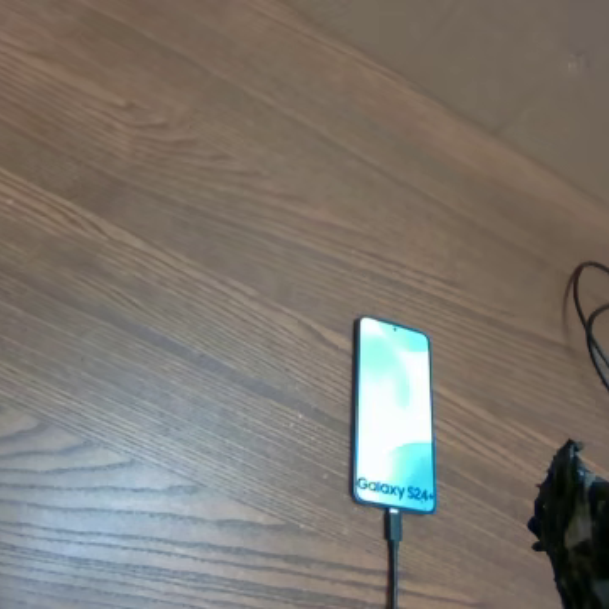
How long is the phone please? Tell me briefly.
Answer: around 15.4 centimetres
